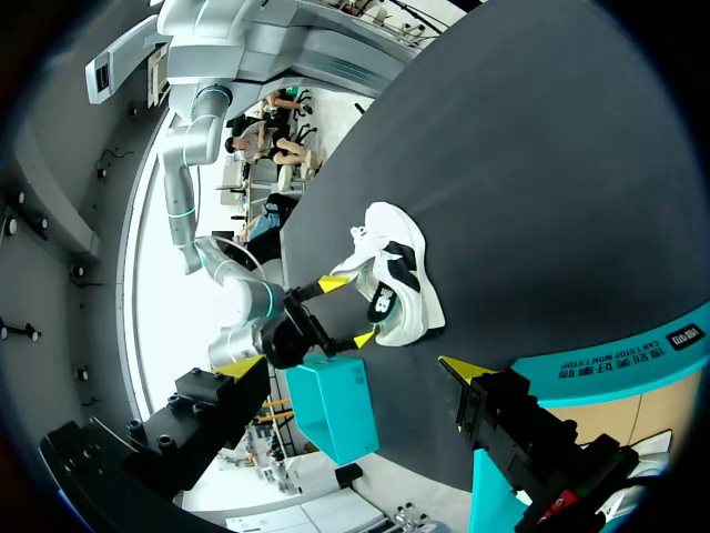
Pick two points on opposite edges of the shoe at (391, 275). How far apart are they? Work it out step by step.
True size ≈ 23.6 cm
Opposite edges: (359, 227), (428, 330)
Size in the image = √((428 − 359)² + (330 − 227)²) = 124 px
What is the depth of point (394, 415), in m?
0.50
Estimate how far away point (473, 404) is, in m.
0.06
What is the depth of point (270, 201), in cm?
249.4
